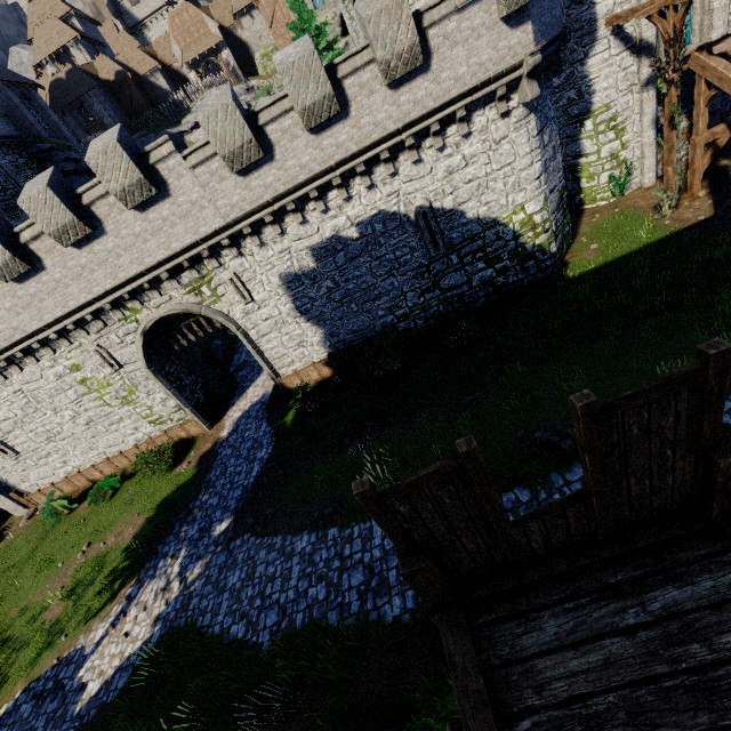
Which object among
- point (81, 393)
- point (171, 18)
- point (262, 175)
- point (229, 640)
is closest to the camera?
point (229, 640)

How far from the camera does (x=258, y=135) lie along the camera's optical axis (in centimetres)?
1267

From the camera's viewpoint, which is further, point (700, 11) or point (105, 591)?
point (700, 11)

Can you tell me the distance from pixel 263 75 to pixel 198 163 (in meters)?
46.4

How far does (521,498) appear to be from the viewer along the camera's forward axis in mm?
7879

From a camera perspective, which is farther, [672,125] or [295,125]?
[672,125]

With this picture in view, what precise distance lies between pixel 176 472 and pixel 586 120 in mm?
26631

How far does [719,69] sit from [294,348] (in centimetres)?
1984

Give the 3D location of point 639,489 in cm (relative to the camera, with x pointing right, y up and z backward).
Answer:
(263, -119, -351)

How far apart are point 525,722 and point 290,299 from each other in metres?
15.5

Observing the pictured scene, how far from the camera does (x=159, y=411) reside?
63.1 feet

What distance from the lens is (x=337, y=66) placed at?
1194 centimetres

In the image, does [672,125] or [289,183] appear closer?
[289,183]

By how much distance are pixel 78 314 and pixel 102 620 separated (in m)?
11.9

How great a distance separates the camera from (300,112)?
39.5 ft

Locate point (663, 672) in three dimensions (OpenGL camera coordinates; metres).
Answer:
(2.55, -2.63, -3.13)

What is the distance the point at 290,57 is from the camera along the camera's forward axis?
1141 cm

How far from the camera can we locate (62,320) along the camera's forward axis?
15633 millimetres

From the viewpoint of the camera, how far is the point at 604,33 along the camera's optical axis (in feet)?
51.5

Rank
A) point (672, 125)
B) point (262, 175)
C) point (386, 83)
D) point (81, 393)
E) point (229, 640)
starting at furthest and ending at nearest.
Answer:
point (81, 393) → point (672, 125) → point (262, 175) → point (386, 83) → point (229, 640)

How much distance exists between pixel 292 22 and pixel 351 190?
77.8 ft

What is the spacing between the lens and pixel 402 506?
10.8 ft

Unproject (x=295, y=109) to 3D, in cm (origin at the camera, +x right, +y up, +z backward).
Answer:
(-230, 840, -1198)
